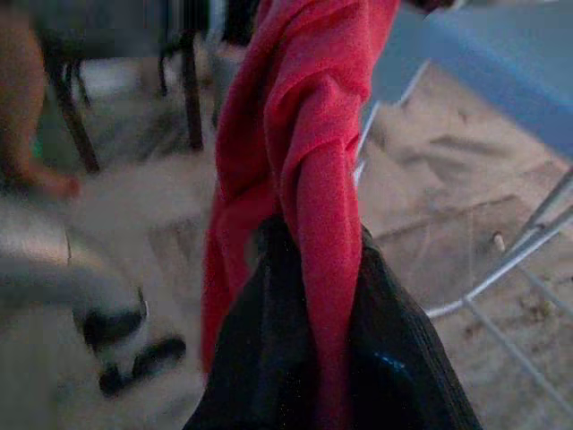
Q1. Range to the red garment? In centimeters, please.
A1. 6

